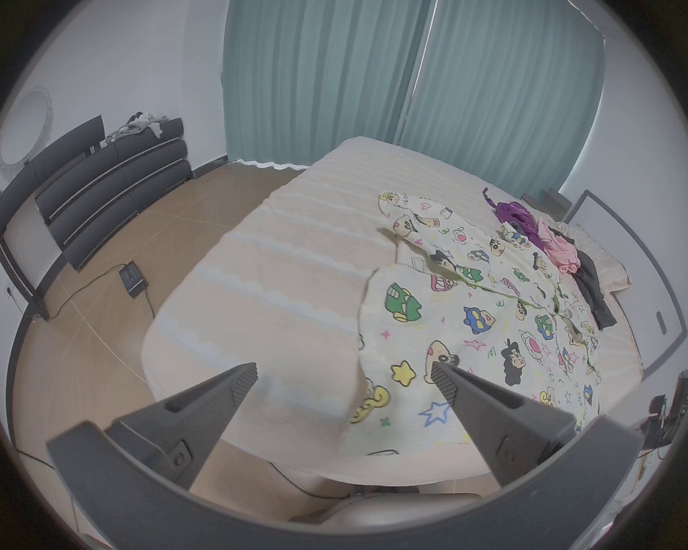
What is the distance between the camera and the point at (x=381, y=408)?
1) 12.9 centimetres 2) 22.0 centimetres
1)
Report the point-to-point distance between the point at (x=394, y=243) and the point at (x=381, y=408).
1) 23.1 centimetres 2) 12.3 centimetres
1)
The point at (x=512, y=300): more than 10 centimetres from the lens or not?
1) No 2) Yes
2)
